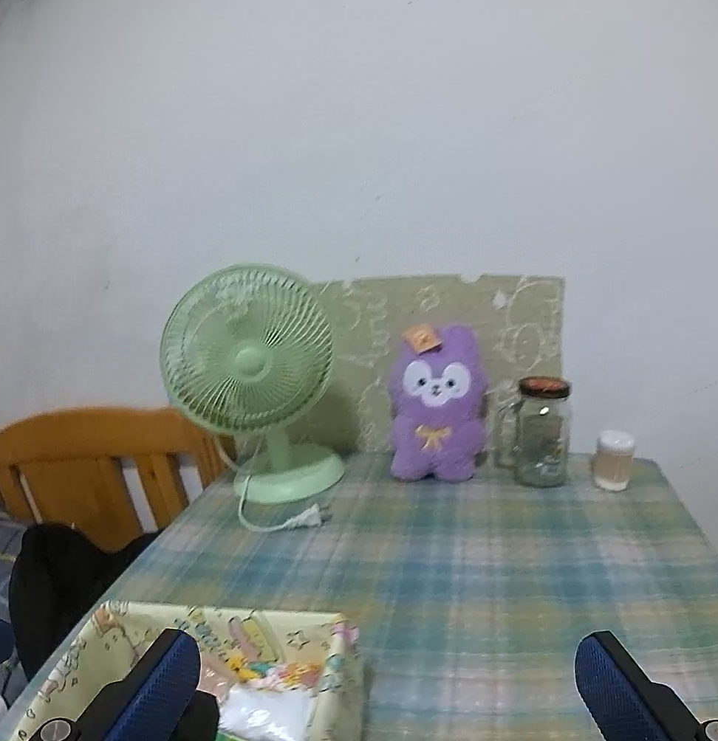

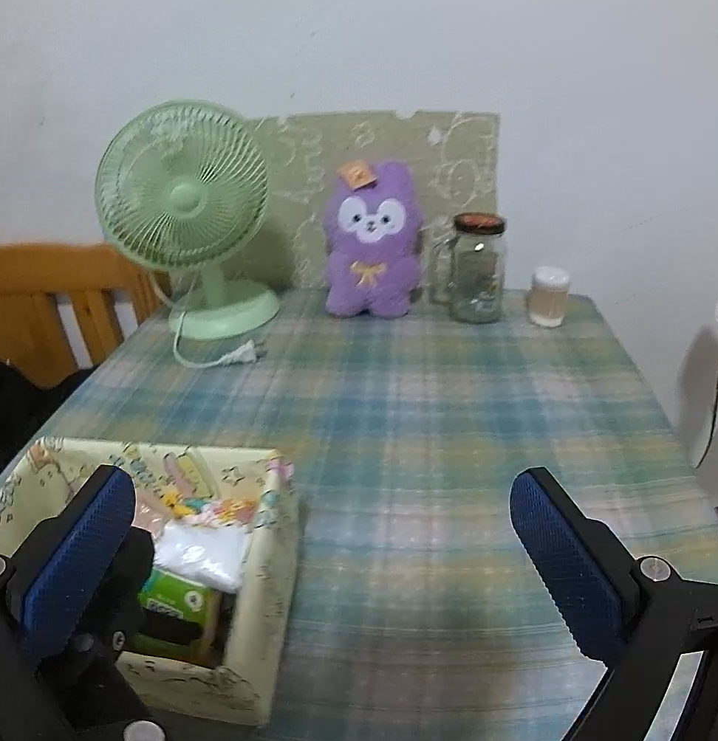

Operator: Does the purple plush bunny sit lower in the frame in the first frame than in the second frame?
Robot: Yes
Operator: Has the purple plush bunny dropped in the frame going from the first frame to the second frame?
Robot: No
